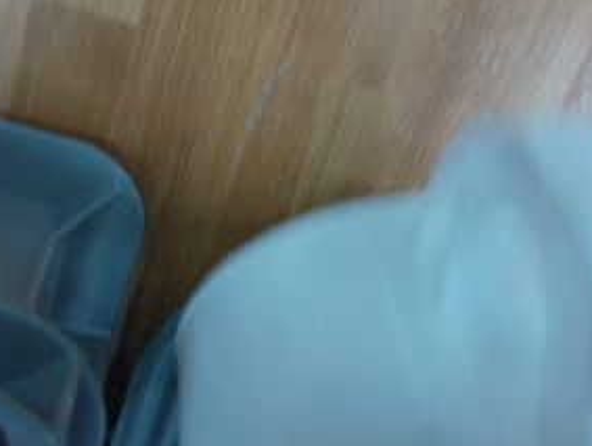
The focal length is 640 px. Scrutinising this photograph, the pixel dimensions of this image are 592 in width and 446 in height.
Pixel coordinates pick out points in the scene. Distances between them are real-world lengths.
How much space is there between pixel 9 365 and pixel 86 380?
1.2 cm

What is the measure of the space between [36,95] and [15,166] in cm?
2.2

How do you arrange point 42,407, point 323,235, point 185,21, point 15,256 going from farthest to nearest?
point 323,235 > point 185,21 > point 15,256 > point 42,407

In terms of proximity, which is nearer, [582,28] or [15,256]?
[15,256]

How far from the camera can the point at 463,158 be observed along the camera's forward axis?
8.20 inches

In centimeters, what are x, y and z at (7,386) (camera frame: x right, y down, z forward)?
(-4.0, 2.3, 9.2)

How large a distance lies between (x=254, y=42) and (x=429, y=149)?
6.5 centimetres

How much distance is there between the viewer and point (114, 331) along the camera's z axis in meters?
0.196

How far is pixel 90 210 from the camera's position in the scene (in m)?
0.176

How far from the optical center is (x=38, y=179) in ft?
0.581

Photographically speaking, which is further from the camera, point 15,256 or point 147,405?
point 147,405

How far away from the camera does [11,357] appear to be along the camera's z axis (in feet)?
0.314

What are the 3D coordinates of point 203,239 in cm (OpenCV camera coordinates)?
(-2.9, 0.5, 20.5)

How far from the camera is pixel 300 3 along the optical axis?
18.3 centimetres

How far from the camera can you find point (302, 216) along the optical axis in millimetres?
208

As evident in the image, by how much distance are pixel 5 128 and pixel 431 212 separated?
129 mm

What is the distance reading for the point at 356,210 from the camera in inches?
8.19

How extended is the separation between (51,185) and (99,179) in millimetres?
13

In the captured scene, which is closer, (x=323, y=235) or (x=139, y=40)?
(x=139, y=40)

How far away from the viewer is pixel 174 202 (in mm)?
199

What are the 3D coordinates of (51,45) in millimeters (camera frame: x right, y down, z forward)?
(-67, -48, 178)

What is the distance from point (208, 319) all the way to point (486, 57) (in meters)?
0.116

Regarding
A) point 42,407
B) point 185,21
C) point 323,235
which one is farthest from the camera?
point 323,235
